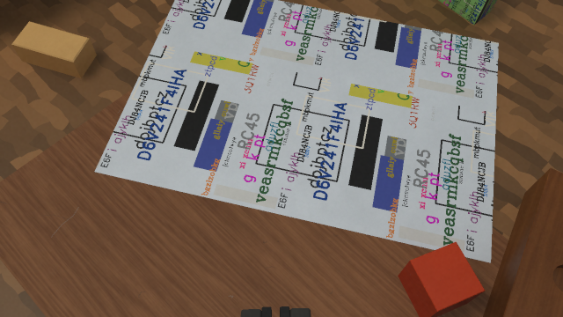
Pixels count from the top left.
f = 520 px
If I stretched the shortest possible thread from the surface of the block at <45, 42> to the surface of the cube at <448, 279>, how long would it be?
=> 30 cm
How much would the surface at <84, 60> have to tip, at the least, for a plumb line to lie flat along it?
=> 0°
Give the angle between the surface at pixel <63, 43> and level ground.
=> 0°
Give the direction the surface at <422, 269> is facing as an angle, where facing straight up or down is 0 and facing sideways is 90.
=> 0°
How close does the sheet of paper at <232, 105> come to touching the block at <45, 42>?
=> 4 cm
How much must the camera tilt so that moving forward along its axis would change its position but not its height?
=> 61°
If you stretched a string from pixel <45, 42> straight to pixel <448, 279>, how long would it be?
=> 36 cm
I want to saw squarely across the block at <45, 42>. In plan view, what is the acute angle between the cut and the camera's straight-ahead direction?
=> 18°
